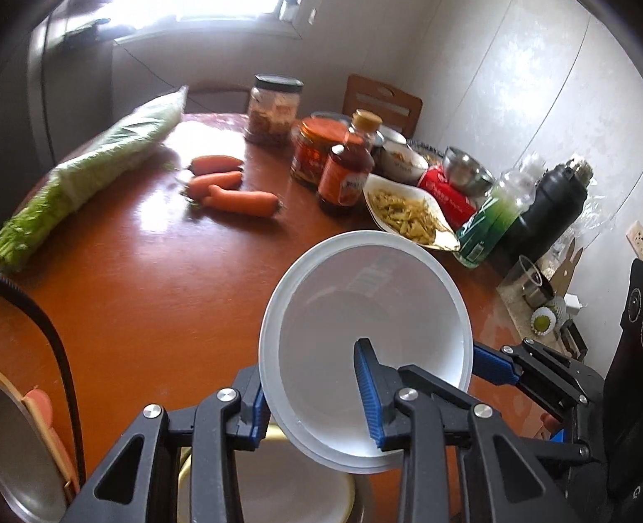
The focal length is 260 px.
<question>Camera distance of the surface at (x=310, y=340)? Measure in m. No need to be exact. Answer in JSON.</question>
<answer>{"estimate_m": 0.13}</answer>
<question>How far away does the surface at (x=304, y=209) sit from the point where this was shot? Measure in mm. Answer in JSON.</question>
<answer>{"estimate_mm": 363}</answer>
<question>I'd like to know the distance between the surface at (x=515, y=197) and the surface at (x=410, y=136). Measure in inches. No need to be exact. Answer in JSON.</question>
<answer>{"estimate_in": 41}</answer>
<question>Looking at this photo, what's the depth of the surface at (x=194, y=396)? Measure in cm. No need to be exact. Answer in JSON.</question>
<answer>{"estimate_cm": 17}</answer>
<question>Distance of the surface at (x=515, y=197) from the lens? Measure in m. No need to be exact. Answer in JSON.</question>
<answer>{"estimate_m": 0.29}</answer>
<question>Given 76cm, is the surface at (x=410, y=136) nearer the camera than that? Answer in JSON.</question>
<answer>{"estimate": false}</answer>
